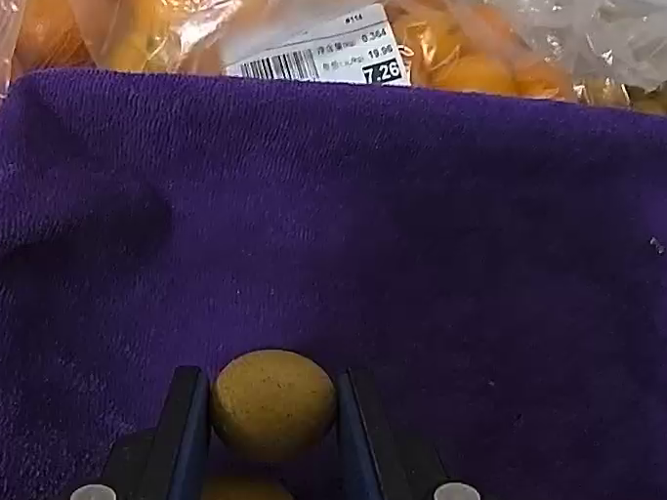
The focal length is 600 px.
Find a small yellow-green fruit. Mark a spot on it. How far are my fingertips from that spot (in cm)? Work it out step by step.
Where the fingertips would meet: pixel (271, 388), depth: about 13.1 cm
Small yellow-green fruit: pixel (272, 402), depth: about 11.2 cm
Forward = object depth - fingertip depth = 11.2 - 13.1 = -1.9 cm
Right of the fingertips: about 0.0 cm
Down from the fingertips: about -0.2 cm
Straight-line distance = sqrt(forward^2 + right^2 + down^2) = sqrt((-1.9)^2 + 0.0^2 + (-0.2)^2) = 1.9 cm
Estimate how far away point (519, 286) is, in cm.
17.2
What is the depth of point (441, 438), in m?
0.143
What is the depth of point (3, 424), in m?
0.109
